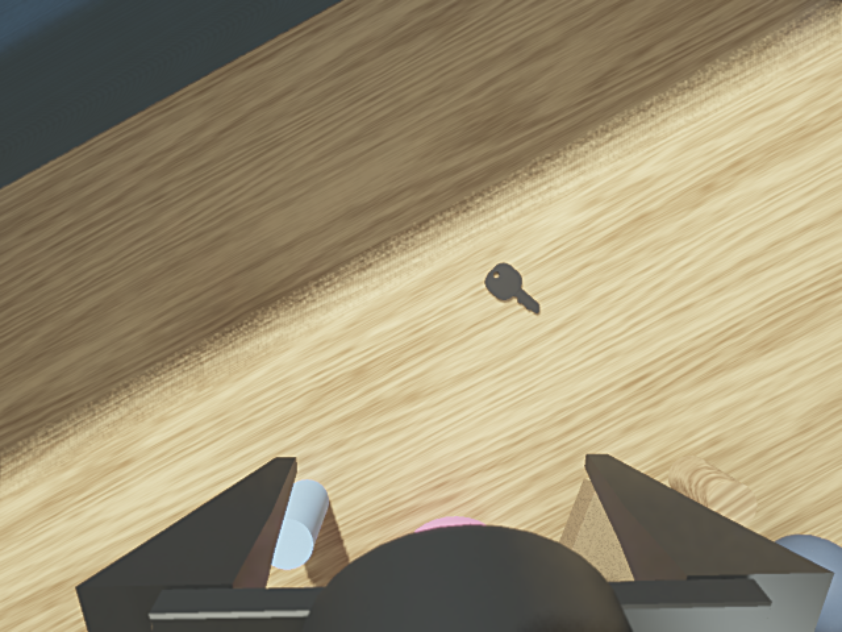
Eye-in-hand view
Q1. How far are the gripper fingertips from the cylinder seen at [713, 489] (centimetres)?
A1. 22.3 centimetres

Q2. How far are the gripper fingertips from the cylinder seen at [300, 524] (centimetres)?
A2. 16.2 centimetres

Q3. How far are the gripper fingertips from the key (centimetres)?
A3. 18.8 centimetres

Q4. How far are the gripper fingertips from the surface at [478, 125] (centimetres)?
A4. 23.4 centimetres

